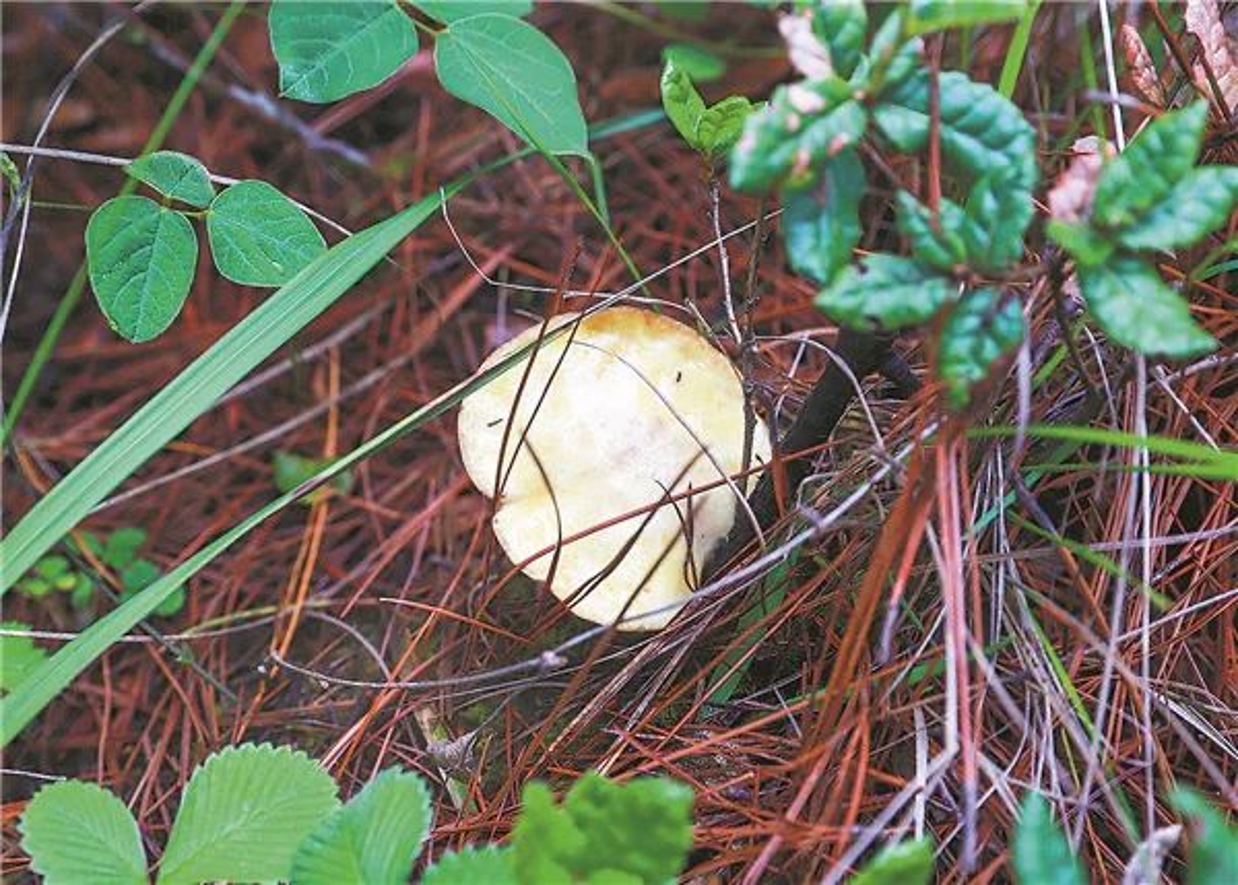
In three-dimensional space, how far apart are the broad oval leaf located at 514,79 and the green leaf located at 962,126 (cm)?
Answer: Around 14.0 centimetres, point to point.
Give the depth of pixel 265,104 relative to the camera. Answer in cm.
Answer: Approximately 61.3 centimetres.
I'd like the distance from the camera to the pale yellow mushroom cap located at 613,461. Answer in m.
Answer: 0.453 metres.
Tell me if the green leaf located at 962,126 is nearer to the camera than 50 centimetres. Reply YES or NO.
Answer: YES
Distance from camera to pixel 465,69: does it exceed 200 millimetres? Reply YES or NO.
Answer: YES
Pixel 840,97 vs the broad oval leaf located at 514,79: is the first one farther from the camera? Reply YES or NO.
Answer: NO
